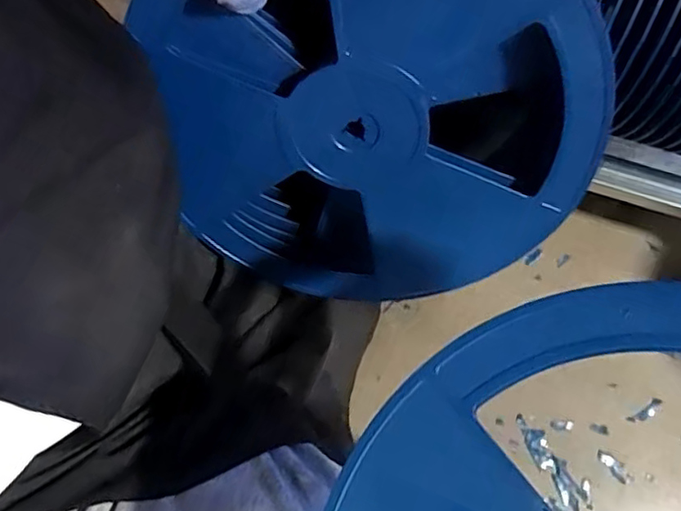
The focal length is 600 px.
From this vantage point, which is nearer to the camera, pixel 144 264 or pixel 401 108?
pixel 144 264

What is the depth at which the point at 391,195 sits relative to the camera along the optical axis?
0.431 m

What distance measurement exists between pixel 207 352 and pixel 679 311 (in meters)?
0.291

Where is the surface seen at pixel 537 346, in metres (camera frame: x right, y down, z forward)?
(0.095, 0.042, 0.295)

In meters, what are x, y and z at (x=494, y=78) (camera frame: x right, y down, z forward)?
(0.102, -0.118, 0.385)

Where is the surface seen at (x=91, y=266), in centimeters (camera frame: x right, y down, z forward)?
(-12.5, 0.4, 30.2)

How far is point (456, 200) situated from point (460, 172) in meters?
0.024

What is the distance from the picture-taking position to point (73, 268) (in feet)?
0.955

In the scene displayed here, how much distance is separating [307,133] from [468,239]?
0.472 feet

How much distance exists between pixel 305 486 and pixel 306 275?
0.155m

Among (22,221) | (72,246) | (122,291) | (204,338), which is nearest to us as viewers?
(22,221)

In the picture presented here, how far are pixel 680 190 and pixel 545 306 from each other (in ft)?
1.951

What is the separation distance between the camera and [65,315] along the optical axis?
291mm

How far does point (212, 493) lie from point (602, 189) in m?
0.625

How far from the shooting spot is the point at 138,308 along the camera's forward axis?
1.133ft

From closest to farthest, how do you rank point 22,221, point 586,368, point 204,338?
point 22,221
point 204,338
point 586,368

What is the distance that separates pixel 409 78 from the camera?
1.200 feet

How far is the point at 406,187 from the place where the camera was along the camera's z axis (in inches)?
16.77

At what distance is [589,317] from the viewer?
288 millimetres

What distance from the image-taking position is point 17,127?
0.798 ft

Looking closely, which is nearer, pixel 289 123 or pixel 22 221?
pixel 22 221

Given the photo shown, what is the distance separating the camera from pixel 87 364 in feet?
1.017

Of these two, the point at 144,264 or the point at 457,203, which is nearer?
the point at 144,264
